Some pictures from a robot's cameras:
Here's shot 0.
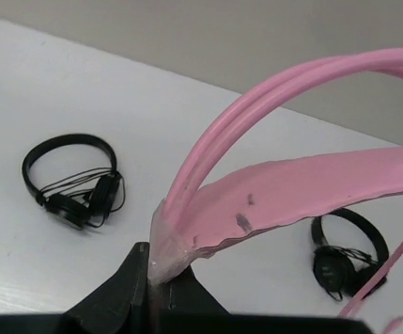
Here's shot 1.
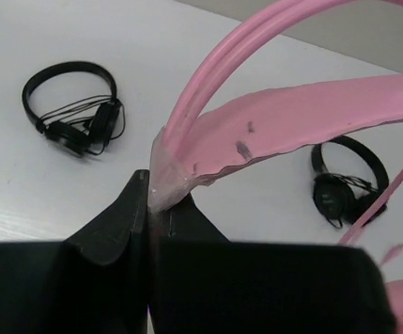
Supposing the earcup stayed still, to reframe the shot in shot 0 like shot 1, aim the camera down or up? down
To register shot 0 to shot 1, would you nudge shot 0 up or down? up
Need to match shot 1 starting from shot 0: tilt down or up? down
